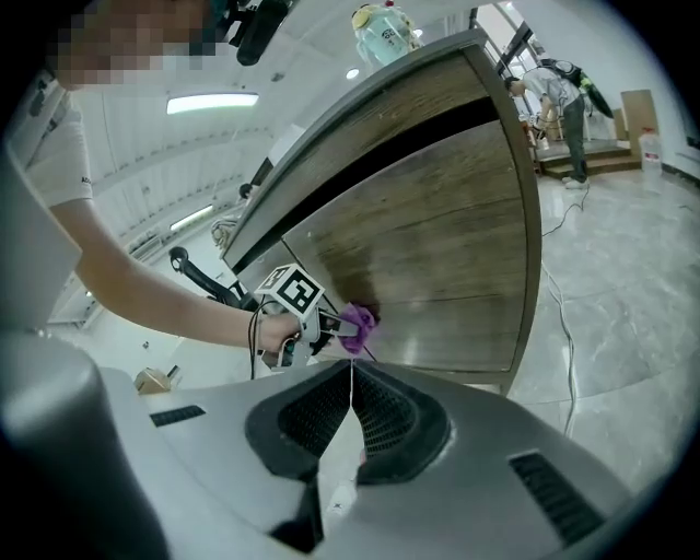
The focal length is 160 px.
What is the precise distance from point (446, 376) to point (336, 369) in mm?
441

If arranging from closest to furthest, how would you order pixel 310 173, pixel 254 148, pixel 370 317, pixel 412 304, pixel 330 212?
1. pixel 310 173
2. pixel 330 212
3. pixel 412 304
4. pixel 370 317
5. pixel 254 148

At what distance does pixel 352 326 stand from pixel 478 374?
0.338 metres

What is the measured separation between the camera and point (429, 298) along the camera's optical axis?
250mm

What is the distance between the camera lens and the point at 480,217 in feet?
0.485

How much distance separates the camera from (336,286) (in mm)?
336

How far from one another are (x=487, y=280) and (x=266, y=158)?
15.853 ft

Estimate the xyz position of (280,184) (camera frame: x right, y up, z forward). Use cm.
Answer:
(-11.0, 15.3, 22.9)

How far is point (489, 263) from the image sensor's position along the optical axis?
0.172 meters

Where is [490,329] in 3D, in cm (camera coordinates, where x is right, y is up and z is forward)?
(23.8, -8.3, 22.8)

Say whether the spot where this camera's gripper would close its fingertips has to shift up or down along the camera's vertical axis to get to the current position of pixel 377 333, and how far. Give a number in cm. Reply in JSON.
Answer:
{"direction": "down", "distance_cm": 7.0}

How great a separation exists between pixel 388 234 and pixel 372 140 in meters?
0.115

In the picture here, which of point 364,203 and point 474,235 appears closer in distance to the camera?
point 474,235

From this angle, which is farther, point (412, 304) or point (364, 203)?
point (412, 304)

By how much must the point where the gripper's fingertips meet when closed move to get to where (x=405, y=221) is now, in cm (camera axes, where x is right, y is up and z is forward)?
(7.5, 12.7, 8.7)

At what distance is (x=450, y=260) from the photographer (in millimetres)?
197

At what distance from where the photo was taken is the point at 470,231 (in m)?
0.163

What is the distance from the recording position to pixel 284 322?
0.777ft

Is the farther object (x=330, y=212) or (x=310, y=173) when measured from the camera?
(x=330, y=212)

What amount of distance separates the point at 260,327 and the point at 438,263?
26.7cm

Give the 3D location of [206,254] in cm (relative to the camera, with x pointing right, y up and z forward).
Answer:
(-411.2, 76.4, 383.1)

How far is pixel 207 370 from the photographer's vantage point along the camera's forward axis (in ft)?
3.907

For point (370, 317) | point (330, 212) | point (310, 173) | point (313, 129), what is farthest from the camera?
point (370, 317)

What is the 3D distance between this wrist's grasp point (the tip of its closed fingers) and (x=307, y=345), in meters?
0.166

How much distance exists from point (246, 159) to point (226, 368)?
4226mm

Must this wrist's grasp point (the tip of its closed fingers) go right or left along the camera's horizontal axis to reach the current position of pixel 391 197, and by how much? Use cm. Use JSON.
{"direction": "right", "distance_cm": 5.5}

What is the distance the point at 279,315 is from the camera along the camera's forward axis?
240 millimetres
